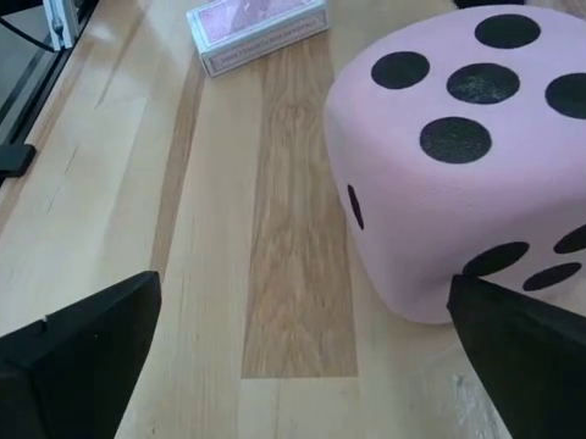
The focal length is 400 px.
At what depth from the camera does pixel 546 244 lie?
10.9cm

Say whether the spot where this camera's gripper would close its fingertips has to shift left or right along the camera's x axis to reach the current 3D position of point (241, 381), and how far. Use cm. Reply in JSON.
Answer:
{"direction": "left", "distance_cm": 2.5}

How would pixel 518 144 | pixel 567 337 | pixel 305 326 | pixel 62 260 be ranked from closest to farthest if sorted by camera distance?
pixel 567 337
pixel 518 144
pixel 305 326
pixel 62 260

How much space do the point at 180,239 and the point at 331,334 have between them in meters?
0.09

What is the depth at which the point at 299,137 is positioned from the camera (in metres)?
0.23

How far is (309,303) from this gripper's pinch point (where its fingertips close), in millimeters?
63

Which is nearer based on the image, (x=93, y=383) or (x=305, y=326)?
(x=93, y=383)

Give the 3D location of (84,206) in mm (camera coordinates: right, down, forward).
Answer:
(-125, -8, 231)

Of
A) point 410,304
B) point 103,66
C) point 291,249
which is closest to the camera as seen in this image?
point 410,304

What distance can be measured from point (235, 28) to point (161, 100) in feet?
0.23

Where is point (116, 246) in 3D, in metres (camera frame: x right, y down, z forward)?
(-0.095, 0.015, 0.209)

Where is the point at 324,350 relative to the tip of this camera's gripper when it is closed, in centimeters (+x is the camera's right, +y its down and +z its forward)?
(0.8, 3.3, 4.8)

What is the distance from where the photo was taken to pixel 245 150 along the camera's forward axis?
9.04 inches

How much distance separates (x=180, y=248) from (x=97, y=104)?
0.532ft

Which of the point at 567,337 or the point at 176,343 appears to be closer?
the point at 567,337

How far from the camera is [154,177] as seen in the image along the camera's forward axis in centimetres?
23.3

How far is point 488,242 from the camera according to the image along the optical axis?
102 millimetres

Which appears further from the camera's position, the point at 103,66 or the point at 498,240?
the point at 103,66

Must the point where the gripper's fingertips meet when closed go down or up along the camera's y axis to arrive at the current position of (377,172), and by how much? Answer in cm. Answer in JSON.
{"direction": "up", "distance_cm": 3.1}

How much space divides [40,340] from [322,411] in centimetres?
11.0

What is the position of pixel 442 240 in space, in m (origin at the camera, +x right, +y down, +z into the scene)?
(0.037, 0.005, 0.101)

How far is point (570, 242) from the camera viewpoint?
110 millimetres

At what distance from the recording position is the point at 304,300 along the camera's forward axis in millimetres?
171

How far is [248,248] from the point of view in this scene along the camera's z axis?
192 millimetres

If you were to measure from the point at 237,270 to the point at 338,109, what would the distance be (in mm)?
98

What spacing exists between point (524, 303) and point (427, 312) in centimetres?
5.0

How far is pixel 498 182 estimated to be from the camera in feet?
0.30
